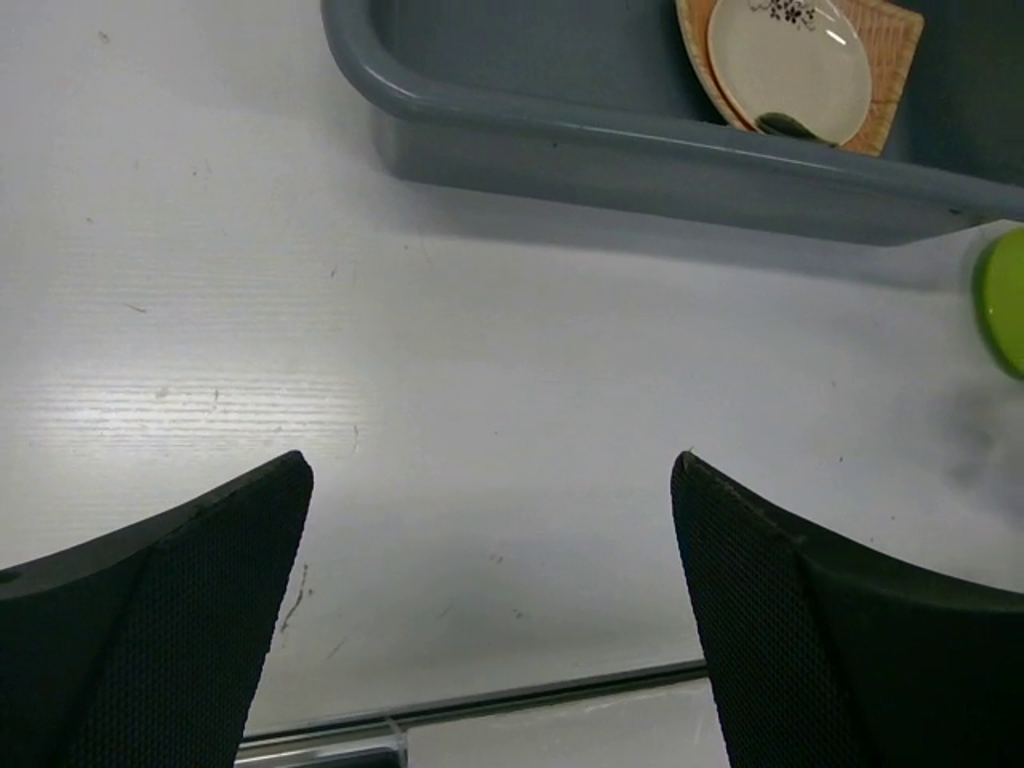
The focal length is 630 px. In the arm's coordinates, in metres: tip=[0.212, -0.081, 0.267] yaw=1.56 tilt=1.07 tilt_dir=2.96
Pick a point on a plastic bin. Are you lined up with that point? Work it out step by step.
Plastic bin: pixel (464, 71)
Spot straight below the gripper: (379, 479)
Offset right in the picture ~ 0.044 m
Offset up in the picture ~ 0.280 m
Picture right, in the arm's axes = (cos(yaw), sin(yaw)) = (cos(1.56), sin(1.56)) = (0.011, 1.000)
Picture up, in the arm's axes = (-sin(yaw), cos(yaw)) = (-1.000, 0.011)
Move = offset right * picture right + offset up * picture up = 0.044 * (0.011, 1.000) + 0.280 * (-1.000, 0.011) = (-0.280, 0.047) m
Goal = tip + move = (0.212, -0.081) + (-0.280, 0.047) = (-0.068, -0.034) m
Distance to move = sqrt((-0.280)**2 + 0.047**2) = 0.284 m
Lined up (within 0.02 m)? 0.284 >= 0.02, so no
